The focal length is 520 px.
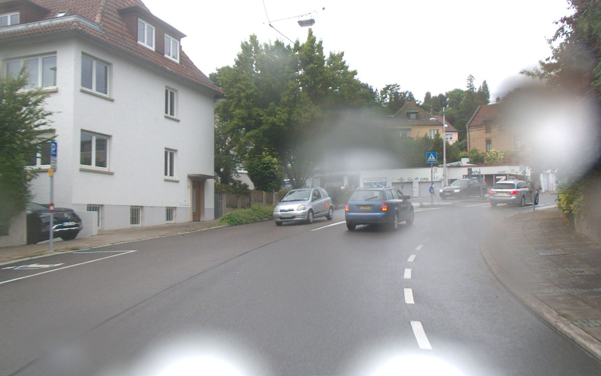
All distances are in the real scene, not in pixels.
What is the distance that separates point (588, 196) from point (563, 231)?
262 centimetres

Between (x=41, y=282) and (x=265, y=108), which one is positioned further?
(x=265, y=108)

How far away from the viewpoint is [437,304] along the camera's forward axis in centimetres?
692

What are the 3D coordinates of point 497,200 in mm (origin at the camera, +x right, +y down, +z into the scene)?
(11036, 669, 28787)

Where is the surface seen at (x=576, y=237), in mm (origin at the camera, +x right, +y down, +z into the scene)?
(6779, 1155, 12638)

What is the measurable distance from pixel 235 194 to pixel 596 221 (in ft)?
80.7

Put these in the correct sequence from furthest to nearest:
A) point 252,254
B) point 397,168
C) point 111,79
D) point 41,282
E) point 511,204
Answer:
1. point 397,168
2. point 511,204
3. point 111,79
4. point 252,254
5. point 41,282

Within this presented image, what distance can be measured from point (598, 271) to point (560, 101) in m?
2.92

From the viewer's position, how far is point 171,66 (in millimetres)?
26031

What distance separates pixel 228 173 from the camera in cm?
3751

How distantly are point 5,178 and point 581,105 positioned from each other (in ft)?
50.0

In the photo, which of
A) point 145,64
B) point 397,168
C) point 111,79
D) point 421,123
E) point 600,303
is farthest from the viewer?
point 421,123

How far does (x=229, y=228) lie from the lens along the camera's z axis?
72.5 feet

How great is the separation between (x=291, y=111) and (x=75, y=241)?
51.3 feet

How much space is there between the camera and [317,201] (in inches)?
894

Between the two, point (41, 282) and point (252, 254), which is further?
point (252, 254)

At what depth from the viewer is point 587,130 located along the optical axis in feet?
25.4

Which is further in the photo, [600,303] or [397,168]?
[397,168]

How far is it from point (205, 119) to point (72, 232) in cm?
1321

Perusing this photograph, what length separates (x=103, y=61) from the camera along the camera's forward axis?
21895 mm

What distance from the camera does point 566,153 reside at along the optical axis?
25.1 feet

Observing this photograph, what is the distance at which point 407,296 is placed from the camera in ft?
24.0

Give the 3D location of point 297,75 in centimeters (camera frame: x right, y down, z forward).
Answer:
(-16, -619, 2981)
